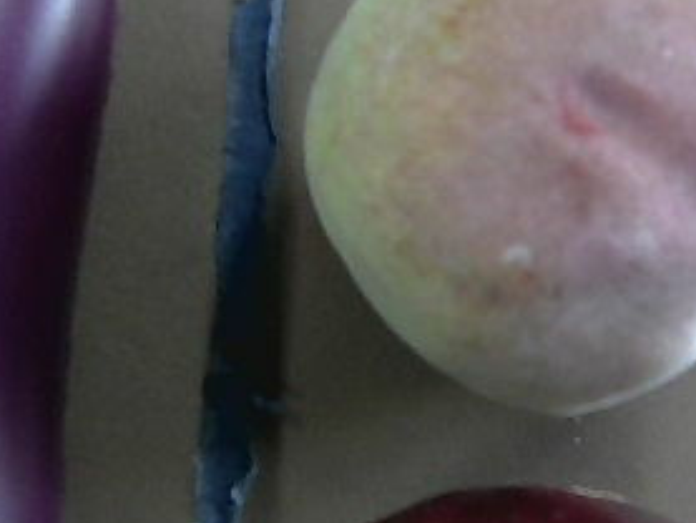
What distance separates the point at (x=21, y=519) from the camera?
16.6 cm
Distance from camera: which is greater, the point at (x=385, y=184) or the point at (x=267, y=199)?
the point at (x=267, y=199)
I need to know which of the point at (x=16, y=199) and the point at (x=654, y=489) is farther from the camera.
the point at (x=654, y=489)
What distance separates the point at (x=546, y=300) from the camera?
13.9 cm
Tell me the distance from the viewpoint to the point at (x=652, y=245).
13.5 cm
